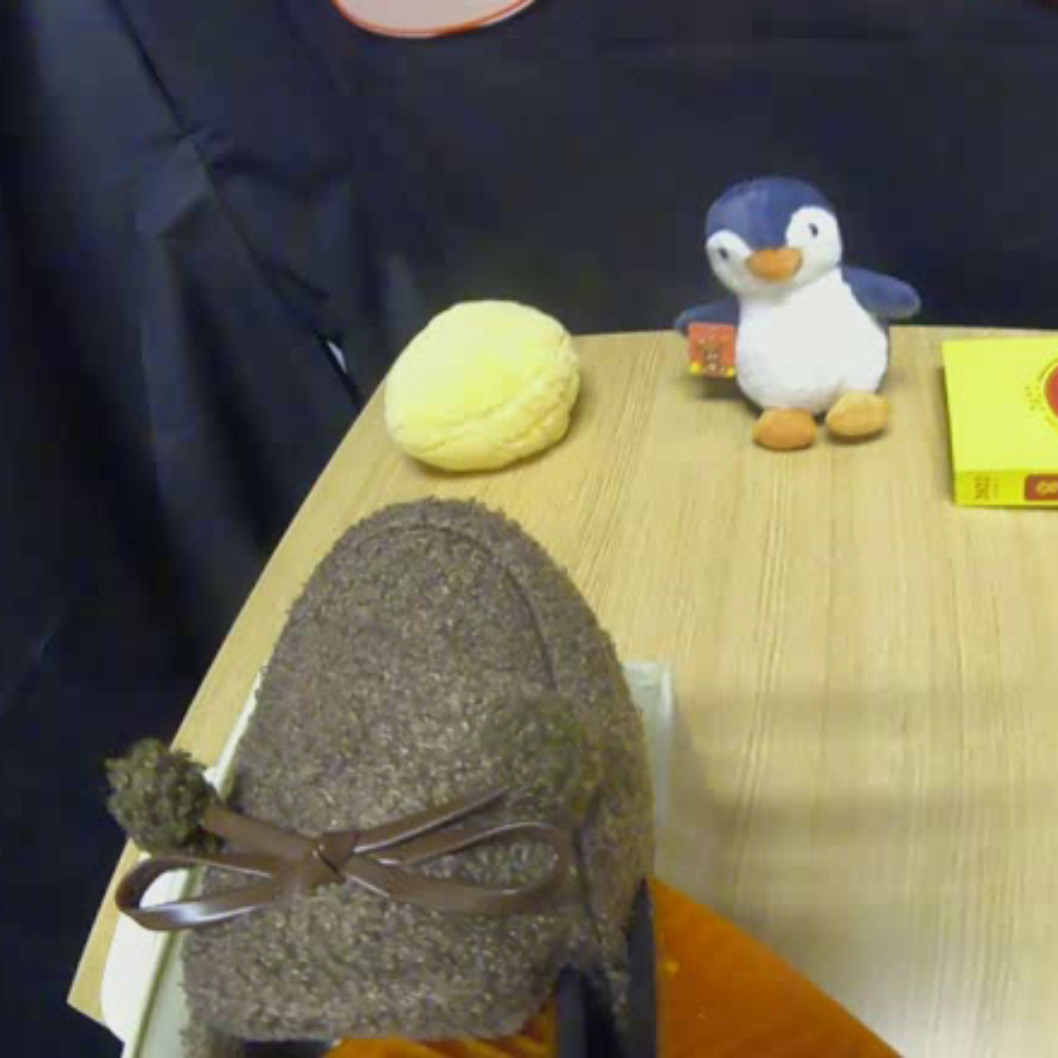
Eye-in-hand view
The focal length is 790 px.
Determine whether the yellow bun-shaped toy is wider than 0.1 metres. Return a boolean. true
